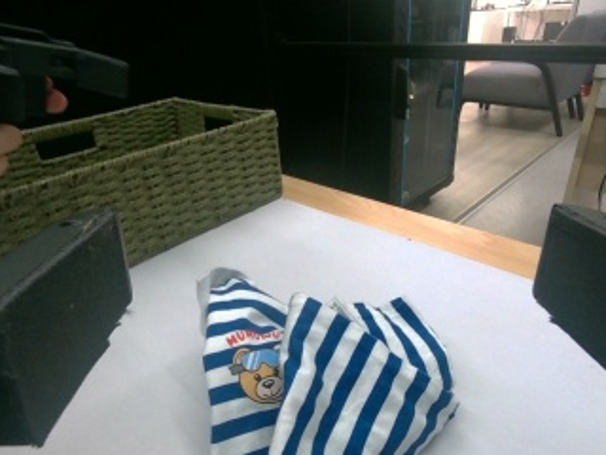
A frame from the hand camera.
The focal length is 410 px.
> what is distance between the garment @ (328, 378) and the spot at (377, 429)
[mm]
Best guess: 37 millimeters.
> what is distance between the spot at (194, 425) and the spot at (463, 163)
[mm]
Best guess: 2620 millimeters.
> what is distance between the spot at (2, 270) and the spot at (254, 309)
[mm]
Best guess: 204 millimeters.
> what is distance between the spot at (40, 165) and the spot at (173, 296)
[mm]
Best guess: 335 millimeters.
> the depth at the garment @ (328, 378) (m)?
It's about 0.227 meters away.
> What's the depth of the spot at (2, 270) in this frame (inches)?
Depth: 2.7 inches.
